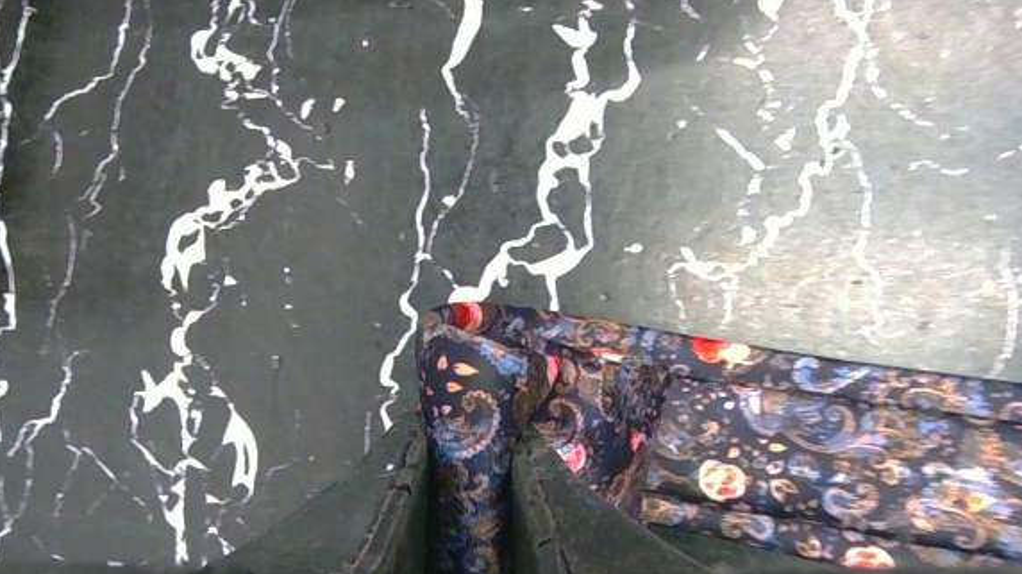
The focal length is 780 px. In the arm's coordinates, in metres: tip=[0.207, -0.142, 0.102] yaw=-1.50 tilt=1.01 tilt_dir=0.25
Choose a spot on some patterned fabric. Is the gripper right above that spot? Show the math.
Patterned fabric: at (817, 458)
Where the gripper would land: (549, 435)
Offset right in the picture ≈ 0.075 m
Offset up in the picture ≈ -0.006 m
Picture right, in the arm's axes = (cos(yaw), sin(yaw)) = (cos(-1.50), sin(-1.50)) = (0.071, -0.997)
Picture up, in the arm's axes = (-sin(yaw), cos(yaw)) = (0.997, 0.071)
Move = offset right × picture right + offset up × picture up = 0.075 × (0.071, -0.997) + (-0.006) × (0.997, 0.071) = (-0.001, -0.075) m
New position = tip + move = (0.207, -0.142) + (-0.001, -0.075) = (0.206, -0.217) m
Length of the move = √((-0.001)² + (-0.075)²) = 0.075 m
Lined up (within 0.02 m)? 0.075 ≥ 0.02, so no
